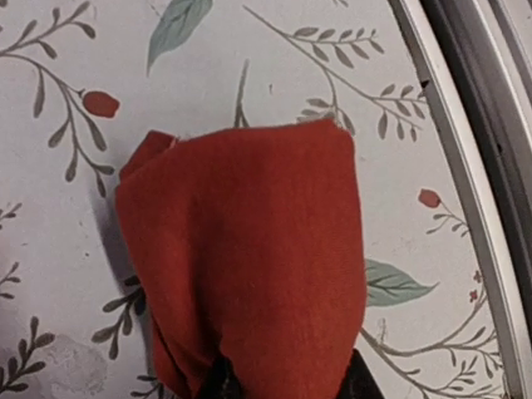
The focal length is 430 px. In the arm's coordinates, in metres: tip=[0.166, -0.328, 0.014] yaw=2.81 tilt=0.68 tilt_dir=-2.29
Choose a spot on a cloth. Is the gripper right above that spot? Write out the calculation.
Cloth: at (239, 218)
Going straight down, the gripper lands at: (289, 367)
Offset right in the image ≈ -0.016 m
Offset up in the image ≈ 0.036 m
Image right, in the arm's axes = (cos(yaw), sin(yaw)) = (cos(2.81), sin(2.81)) = (-0.946, 0.326)
Image up, in the arm's axes = (-sin(yaw), cos(yaw)) = (-0.326, -0.946)
Move = offset right × image right + offset up × image up = -0.016 × (-0.946, 0.326) + 0.036 × (-0.326, -0.946) = (0.003, -0.039) m
New position = tip + move = (0.166, -0.328) + (0.003, -0.039) = (0.169, -0.367) m
Distance to move = √(0.003² + (-0.039)²) = 0.039 m
Lined up (within 0.02 m)? 0.039 ≥ 0.02, so no
